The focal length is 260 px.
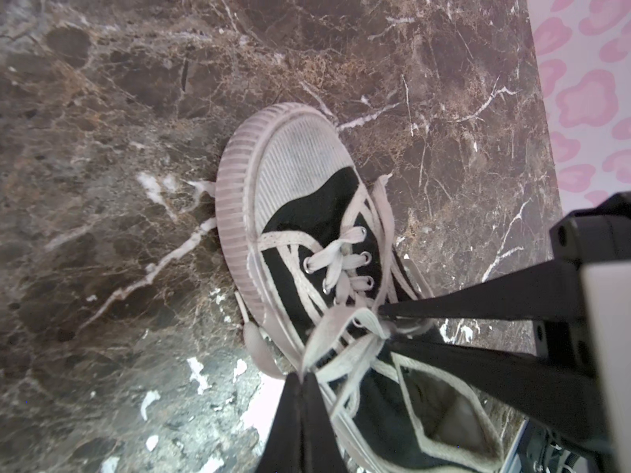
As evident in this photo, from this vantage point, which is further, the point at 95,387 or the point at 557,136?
the point at 557,136

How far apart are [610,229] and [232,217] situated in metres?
0.15

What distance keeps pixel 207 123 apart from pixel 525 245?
1.569 ft

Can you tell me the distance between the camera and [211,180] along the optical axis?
14.9cm

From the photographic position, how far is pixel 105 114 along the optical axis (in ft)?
0.40

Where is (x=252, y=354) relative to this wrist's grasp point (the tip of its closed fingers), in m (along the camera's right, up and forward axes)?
(-0.031, -0.015, 0.062)

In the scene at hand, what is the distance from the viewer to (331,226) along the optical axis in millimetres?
154

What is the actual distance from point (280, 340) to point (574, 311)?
0.12 m

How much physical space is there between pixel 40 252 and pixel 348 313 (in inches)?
5.57

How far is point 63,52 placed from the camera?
112mm

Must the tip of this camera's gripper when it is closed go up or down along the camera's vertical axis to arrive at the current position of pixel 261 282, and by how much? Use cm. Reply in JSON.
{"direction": "up", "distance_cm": 2.9}

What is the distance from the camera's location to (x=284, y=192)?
5.35 inches

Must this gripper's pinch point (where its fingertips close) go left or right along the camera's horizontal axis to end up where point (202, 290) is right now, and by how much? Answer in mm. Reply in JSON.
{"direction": "left", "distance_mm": 56}

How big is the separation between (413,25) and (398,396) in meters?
0.32

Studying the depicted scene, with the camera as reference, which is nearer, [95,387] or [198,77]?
[95,387]

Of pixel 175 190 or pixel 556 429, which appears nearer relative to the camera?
pixel 556 429

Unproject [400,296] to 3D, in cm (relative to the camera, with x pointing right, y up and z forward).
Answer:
(5.1, -3.4, 16.7)

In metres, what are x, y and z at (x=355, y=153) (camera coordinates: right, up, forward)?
(0.032, 0.064, 0.219)

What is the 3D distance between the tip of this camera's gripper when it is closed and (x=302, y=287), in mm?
51

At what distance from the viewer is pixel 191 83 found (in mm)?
145

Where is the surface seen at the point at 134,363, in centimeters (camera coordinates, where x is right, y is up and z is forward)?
(-8.9, -5.8, 12.4)

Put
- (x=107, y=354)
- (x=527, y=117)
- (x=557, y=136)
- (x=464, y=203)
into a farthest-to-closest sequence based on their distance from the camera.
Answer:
1. (x=557, y=136)
2. (x=527, y=117)
3. (x=464, y=203)
4. (x=107, y=354)

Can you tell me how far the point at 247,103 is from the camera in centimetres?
16.4

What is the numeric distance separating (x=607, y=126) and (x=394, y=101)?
1.719ft

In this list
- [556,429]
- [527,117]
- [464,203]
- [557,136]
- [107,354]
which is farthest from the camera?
[557,136]

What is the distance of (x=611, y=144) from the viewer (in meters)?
0.52

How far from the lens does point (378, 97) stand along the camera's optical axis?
0.24 m
